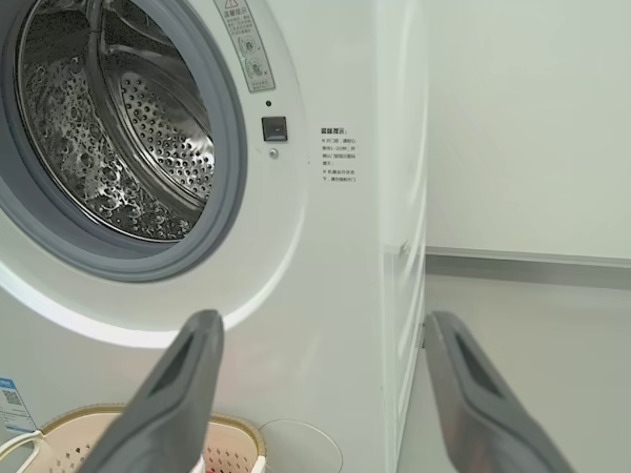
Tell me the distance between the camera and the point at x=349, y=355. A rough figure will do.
21 in
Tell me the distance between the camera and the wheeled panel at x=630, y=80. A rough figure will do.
37 in
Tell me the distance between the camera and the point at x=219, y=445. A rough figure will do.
24 in
